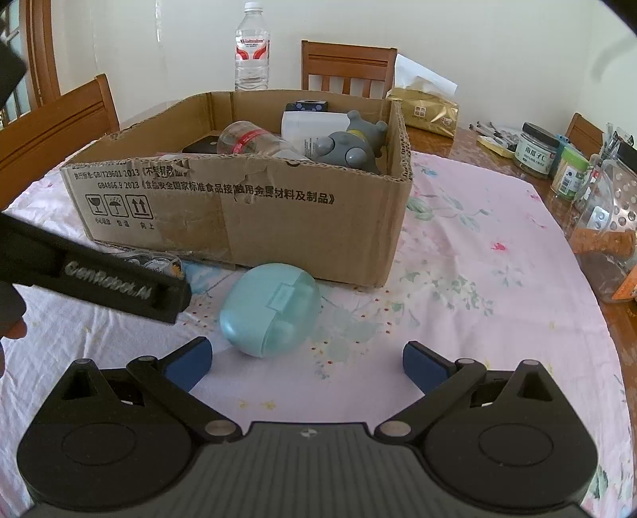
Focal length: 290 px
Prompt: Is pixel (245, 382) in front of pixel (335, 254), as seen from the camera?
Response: yes

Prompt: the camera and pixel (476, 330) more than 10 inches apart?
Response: no

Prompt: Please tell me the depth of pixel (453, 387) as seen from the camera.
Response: I'd estimate 2.8 inches.

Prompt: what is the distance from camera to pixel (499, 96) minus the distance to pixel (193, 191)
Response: Pixel (499, 96) is farther by 30.1 inches.

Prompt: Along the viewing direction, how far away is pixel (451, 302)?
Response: It's roughly 6.8 inches from the lens.

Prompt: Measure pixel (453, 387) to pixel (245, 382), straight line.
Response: Approximately 3.9 inches.

